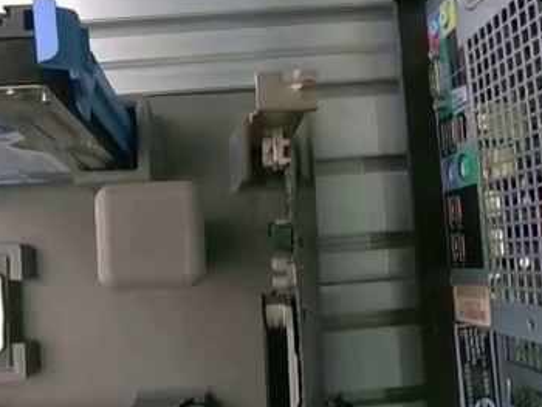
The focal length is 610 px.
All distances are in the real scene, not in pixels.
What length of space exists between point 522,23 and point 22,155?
0.619 ft

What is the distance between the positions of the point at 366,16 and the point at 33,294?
0.221 metres

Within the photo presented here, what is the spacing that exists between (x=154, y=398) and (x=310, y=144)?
14.9 cm

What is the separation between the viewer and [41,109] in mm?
170

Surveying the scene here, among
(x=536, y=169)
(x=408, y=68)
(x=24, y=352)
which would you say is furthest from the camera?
(x=408, y=68)

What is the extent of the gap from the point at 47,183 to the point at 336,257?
150mm

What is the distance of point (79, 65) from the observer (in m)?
0.159

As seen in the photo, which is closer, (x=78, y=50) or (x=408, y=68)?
(x=78, y=50)

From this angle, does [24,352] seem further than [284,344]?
Yes

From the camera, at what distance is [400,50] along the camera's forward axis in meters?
0.309

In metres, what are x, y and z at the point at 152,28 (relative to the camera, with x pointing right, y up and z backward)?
(-0.061, 0.090, -0.317)

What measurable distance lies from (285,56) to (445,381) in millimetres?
182

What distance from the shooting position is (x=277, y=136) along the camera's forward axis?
231 millimetres

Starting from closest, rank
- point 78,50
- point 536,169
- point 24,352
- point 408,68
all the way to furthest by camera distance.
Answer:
point 78,50
point 536,169
point 24,352
point 408,68

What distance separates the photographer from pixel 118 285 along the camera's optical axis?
0.162m

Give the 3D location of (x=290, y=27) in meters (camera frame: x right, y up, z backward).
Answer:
(0.010, 0.091, -0.323)

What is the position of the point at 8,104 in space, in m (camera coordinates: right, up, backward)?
(-0.071, 0.027, -0.162)

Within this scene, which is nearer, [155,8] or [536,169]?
[536,169]

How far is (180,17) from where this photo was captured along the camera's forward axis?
318 millimetres

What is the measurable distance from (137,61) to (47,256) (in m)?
0.109

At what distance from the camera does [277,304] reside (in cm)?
23.3

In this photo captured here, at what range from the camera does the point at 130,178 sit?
26.4cm

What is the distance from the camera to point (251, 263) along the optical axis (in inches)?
11.95
